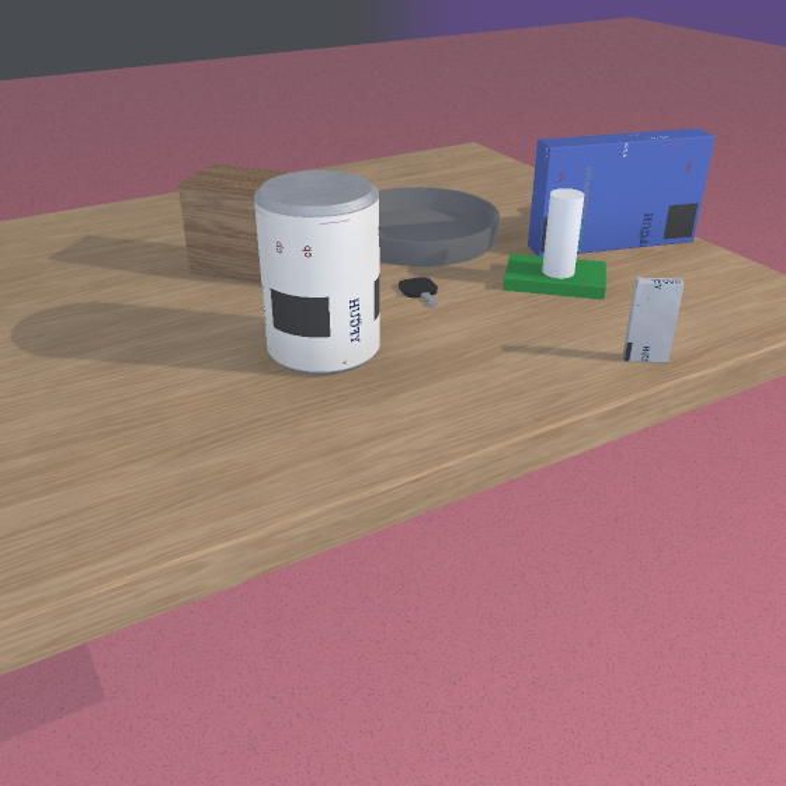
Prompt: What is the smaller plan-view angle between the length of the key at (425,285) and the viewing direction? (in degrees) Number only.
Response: 20

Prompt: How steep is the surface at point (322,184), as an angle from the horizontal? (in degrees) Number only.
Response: 0

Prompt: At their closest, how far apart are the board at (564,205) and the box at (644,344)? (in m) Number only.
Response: 0.085

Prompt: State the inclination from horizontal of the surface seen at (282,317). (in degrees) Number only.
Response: 90

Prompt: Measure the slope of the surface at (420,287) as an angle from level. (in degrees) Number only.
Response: 1

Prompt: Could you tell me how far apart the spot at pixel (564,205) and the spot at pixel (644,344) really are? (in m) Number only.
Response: 0.126

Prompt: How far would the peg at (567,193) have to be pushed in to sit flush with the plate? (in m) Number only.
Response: 0.061

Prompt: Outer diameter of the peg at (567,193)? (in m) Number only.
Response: 0.024

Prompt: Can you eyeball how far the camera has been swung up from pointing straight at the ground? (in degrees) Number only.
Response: 58

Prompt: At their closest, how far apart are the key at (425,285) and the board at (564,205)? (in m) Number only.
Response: 0.049

